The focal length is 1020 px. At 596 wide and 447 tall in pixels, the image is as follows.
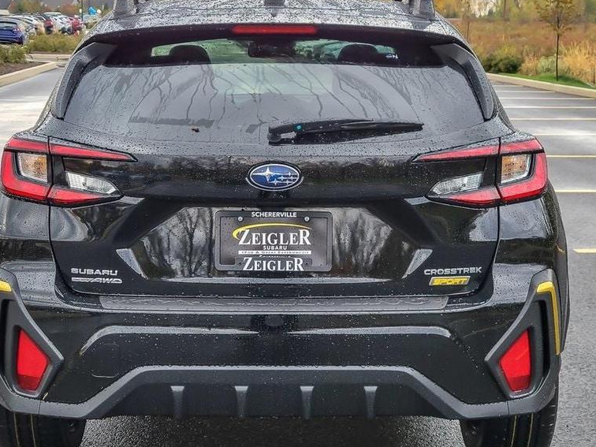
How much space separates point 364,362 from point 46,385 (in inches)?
40.0

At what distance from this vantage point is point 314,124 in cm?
327

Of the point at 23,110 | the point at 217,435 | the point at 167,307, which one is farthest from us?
the point at 23,110

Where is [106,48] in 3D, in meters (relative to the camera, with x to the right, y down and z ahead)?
(-0.66, -0.61, 3.52)

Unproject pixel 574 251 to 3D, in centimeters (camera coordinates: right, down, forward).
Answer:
(221, 22, 819)

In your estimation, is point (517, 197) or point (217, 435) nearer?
point (517, 197)

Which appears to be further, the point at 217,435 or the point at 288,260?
the point at 217,435

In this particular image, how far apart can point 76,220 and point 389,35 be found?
4.05ft

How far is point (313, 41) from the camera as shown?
351 centimetres

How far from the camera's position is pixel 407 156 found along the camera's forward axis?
3.19m

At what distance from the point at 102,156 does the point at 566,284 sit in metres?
1.63

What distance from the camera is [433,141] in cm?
324

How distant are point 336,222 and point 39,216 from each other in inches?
37.4

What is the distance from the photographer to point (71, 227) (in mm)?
3205

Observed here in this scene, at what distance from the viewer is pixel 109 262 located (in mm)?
3193

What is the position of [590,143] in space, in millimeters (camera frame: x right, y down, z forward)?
(4723, -1301, 16562)

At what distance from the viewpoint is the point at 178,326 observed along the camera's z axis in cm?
313

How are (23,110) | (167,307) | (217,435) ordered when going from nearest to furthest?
(167,307)
(217,435)
(23,110)

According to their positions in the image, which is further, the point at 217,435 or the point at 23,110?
the point at 23,110

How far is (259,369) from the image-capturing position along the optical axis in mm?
3140

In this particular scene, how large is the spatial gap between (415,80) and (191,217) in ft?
2.97

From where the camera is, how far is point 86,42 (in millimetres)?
3564

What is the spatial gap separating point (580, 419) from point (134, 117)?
96.4 inches
